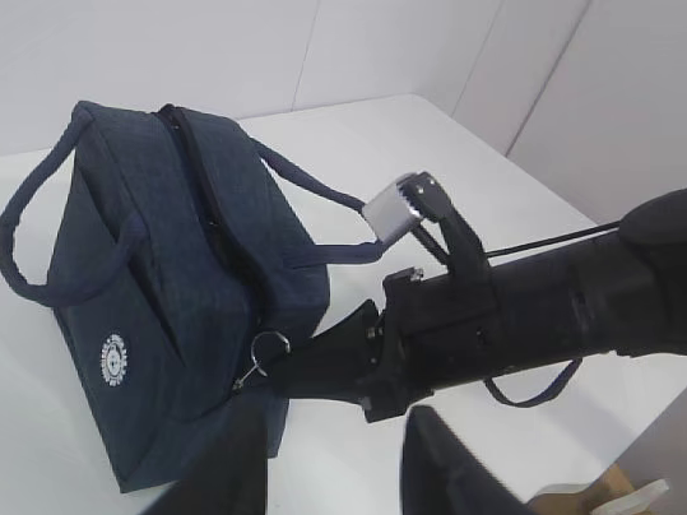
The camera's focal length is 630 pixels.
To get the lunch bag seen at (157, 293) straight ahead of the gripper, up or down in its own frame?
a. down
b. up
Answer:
a
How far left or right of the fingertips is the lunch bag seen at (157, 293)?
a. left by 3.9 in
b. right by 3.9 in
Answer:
a
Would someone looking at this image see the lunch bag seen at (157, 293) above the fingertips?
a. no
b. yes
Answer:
b
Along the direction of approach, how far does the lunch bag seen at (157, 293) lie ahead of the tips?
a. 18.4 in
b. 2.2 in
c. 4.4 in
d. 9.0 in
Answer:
d
